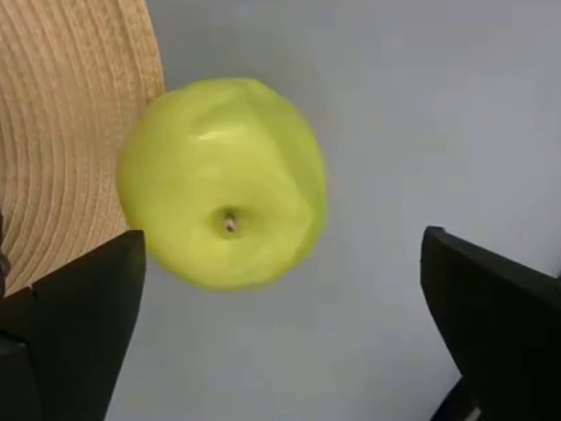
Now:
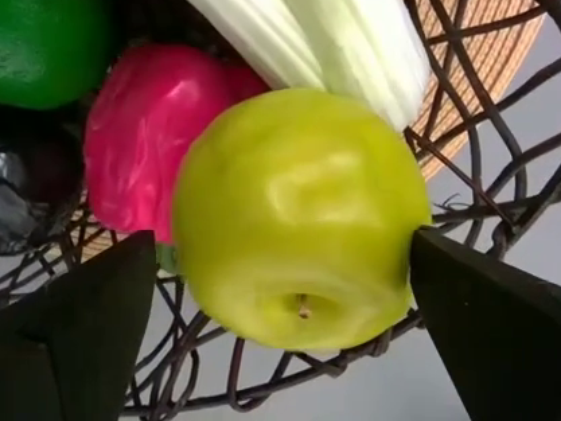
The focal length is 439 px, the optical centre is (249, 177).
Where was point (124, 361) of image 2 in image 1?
on the gripper
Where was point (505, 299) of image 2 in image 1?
on the gripper
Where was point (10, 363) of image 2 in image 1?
on the gripper
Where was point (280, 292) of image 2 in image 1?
moved
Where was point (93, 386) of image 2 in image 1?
on the gripper
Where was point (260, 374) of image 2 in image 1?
out of view
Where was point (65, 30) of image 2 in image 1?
out of view
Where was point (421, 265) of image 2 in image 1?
on the gripper
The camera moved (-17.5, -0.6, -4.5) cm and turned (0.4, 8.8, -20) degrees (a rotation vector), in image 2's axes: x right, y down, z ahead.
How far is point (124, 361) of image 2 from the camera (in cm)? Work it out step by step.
In image 1: it moves with the camera, so can't triangulate
Estimated depth: about 8.6 cm
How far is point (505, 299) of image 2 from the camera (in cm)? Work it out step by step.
In image 1: it moves with the camera, so can't triangulate
Estimated depth: about 7.1 cm
